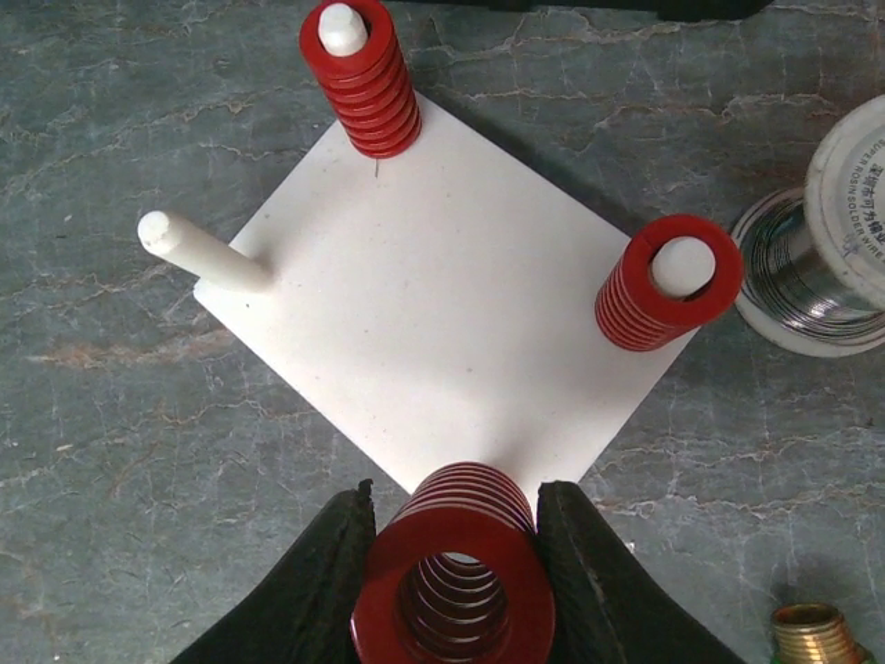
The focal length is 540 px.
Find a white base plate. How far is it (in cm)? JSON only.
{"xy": [425, 311], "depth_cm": 19.8}
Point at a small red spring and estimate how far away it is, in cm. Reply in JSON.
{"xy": [367, 86], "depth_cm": 16.6}
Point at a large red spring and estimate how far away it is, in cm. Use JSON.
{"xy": [457, 588], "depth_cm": 9.8}
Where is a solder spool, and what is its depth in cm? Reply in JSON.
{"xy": [816, 303], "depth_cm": 17.4}
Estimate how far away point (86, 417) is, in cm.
22.6
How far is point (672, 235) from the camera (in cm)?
13.6
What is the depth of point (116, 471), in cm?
21.9
